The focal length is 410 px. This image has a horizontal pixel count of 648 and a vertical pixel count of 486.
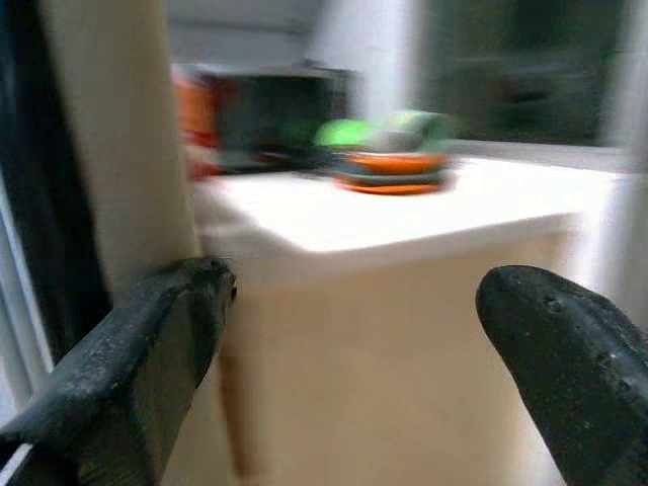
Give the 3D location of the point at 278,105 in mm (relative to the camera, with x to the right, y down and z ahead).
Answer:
(-95, -297, 916)

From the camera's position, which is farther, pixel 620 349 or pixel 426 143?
pixel 426 143

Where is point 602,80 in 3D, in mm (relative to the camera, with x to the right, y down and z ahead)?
(588, -329, 847)

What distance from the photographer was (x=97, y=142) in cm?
8.2

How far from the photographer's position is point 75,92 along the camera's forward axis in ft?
0.257

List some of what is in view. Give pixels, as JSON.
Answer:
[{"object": "pale counter", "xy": [405, 213]}]

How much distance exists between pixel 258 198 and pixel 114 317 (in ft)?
2.138

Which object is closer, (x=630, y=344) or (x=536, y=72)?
(x=630, y=344)

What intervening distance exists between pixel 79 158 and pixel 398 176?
754 millimetres

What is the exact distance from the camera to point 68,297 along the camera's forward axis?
0.286 ft

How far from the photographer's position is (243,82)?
0.873 m

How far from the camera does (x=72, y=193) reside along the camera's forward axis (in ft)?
0.270

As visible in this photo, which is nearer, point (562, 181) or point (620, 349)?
point (620, 349)

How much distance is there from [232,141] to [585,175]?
0.724 m

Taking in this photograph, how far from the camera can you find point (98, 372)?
0.189 ft

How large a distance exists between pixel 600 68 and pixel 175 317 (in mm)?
1051

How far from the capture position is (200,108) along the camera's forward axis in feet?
2.795

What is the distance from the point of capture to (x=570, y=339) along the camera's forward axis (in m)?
0.068
